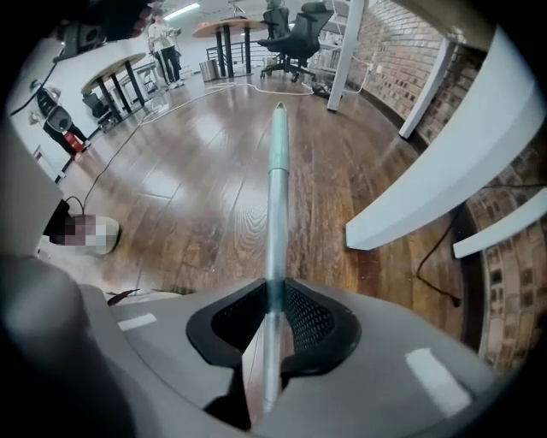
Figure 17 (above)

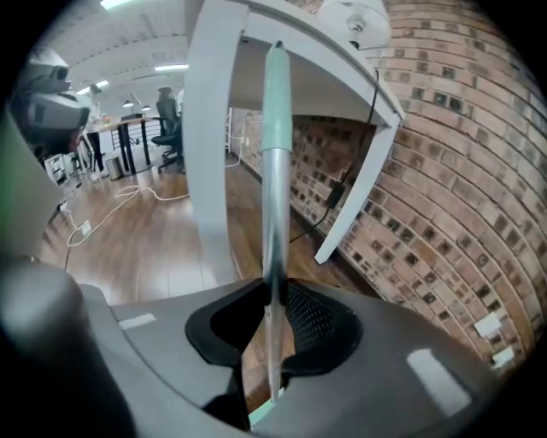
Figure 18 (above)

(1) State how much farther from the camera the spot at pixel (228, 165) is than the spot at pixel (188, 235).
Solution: 112 centimeters.
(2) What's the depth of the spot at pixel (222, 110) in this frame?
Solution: 11 centimeters.
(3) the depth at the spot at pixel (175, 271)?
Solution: 48 centimeters.
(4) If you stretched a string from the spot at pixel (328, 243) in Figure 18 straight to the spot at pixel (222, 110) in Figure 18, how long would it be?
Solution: 63 centimeters.
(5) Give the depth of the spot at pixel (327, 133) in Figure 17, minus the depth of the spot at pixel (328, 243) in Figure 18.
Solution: -18 centimeters.
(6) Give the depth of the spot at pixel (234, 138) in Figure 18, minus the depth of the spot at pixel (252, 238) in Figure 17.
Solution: 186 centimeters.
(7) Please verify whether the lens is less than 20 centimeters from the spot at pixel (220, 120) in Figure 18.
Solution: Yes.
